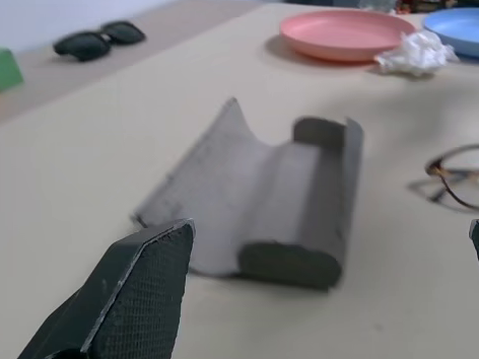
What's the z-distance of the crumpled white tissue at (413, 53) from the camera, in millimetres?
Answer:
about 465 millimetres
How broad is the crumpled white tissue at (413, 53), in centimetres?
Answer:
about 5.3 centimetres
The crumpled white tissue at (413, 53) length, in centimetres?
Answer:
about 8.0 centimetres
